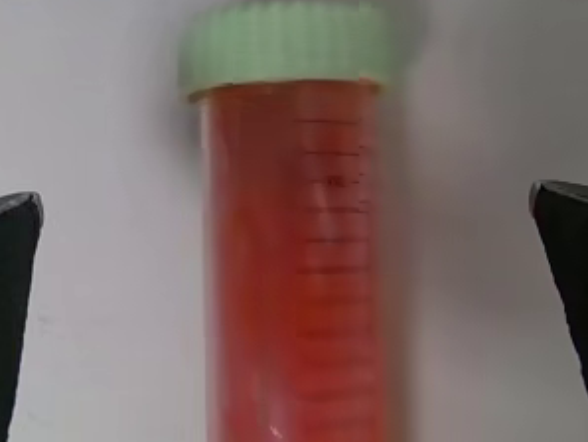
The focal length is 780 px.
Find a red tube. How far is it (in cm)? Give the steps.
Pixel: (294, 330)
Endpoints: (206, 275), (381, 272)
Size in the image = √((381 − 206)² + (275 − 272)²) = 175 px
Real size ≈ 2.8 cm
Depth = focal length × real size / size in the image = 780 × 2.8 / 175 = 12.5 cm
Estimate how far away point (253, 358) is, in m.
0.12
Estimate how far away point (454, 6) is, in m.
0.14
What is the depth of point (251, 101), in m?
0.12
